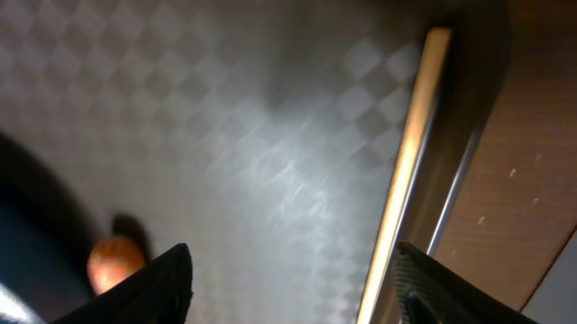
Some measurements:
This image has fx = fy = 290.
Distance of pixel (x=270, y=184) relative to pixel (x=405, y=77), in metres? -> about 0.080 m
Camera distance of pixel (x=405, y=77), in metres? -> about 0.116 m
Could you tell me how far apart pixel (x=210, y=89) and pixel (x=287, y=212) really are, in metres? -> about 0.074 m
